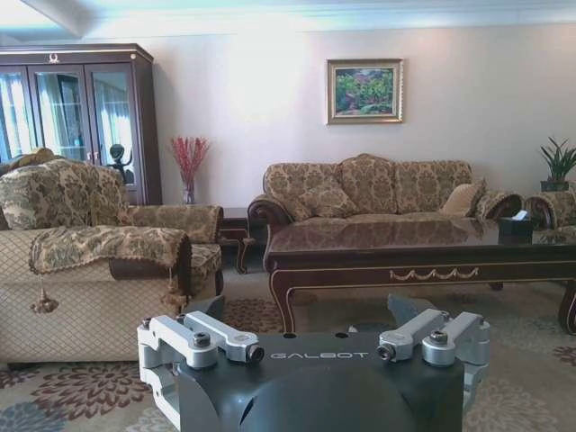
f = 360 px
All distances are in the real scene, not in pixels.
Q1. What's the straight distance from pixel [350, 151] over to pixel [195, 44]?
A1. Roughly 1.94 meters.

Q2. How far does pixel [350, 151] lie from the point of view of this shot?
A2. Roughly 3.79 meters.

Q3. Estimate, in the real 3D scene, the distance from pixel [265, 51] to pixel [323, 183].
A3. Roughly 1.50 meters.

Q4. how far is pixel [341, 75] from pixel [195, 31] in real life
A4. Roughly 1.55 meters.

